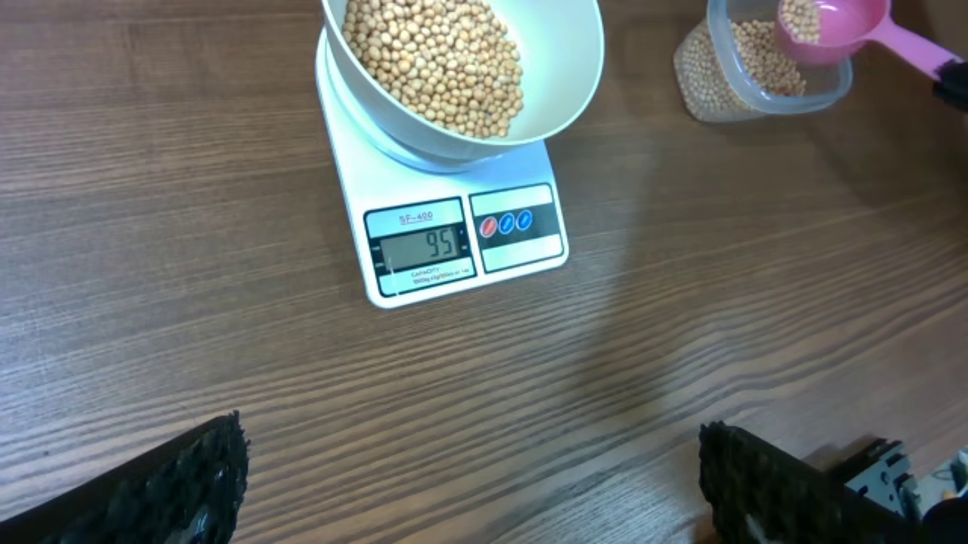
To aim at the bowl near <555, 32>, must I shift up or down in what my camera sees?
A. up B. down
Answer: A.
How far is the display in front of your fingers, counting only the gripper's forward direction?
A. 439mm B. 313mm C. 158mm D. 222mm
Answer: D.
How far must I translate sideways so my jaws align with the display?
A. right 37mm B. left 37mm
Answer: B.
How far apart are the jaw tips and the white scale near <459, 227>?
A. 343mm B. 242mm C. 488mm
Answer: B.
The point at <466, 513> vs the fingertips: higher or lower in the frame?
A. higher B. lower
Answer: B.
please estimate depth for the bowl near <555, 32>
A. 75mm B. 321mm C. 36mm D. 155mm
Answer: B.
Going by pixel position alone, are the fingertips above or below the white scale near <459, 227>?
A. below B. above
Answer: A.
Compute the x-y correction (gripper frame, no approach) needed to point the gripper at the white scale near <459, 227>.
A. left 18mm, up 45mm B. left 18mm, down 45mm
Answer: B.
